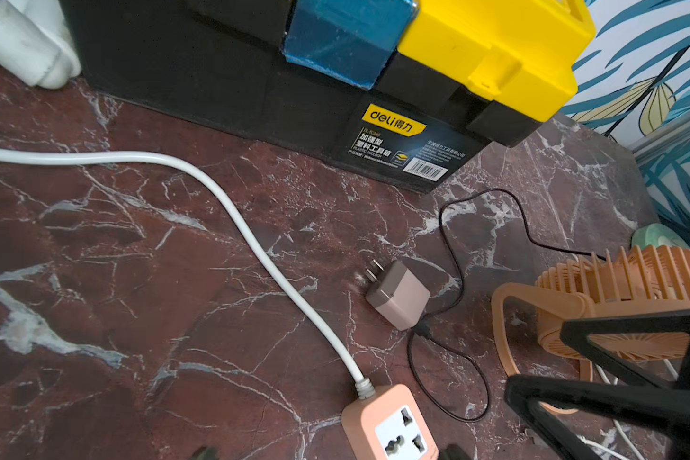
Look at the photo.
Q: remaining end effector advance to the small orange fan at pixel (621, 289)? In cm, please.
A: 16.3 cm.
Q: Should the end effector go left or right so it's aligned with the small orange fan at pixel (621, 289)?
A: Right.
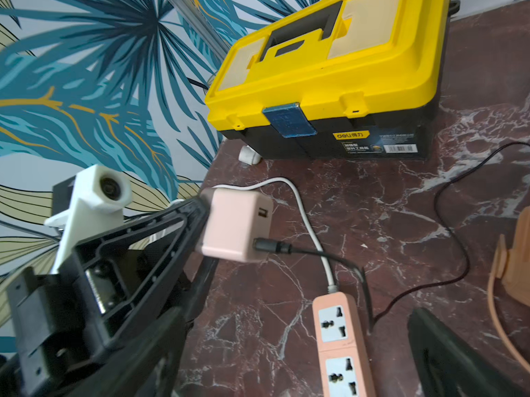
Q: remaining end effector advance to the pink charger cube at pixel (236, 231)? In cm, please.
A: 5.0 cm.
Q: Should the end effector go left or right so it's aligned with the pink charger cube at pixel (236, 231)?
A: Left.
